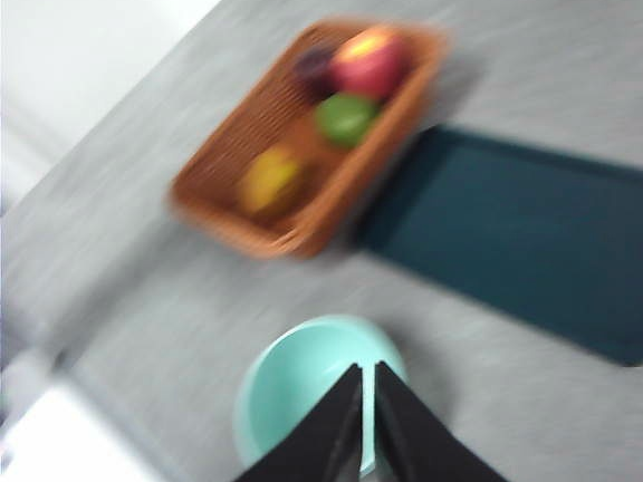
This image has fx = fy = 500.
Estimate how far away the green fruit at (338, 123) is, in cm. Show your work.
Real size ≈ 4.8 cm
Endpoints: (330, 139), (355, 96)
Apparent size = sqrt((355 - 330)^2 + (139 - 96)^2) = 50 px
Distance from the camera = focal length * real size / apparent size = 500 * 4.8 / 50 = 48.0 cm
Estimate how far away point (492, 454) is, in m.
0.341
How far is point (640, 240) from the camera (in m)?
0.381
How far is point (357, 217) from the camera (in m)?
0.494
